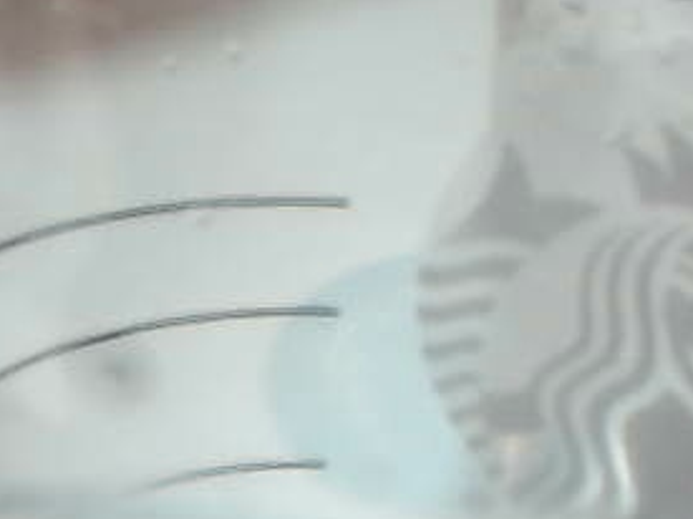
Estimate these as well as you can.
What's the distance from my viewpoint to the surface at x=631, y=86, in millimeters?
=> The camera sees the surface at x=631, y=86 at a depth of 373 millimeters.
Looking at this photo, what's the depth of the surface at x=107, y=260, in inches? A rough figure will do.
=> The distance from the camera to the surface at x=107, y=260 is 10 inches.
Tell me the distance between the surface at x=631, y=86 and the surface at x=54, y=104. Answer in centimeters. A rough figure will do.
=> Straight-line distance, the surface at x=631, y=86 to the surface at x=54, y=104: 18 centimeters.
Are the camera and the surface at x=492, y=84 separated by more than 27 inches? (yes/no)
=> no
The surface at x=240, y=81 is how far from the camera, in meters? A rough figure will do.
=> The range from the camera to the surface at x=240, y=81 is 0.36 meters.
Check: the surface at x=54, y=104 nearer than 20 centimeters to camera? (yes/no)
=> no
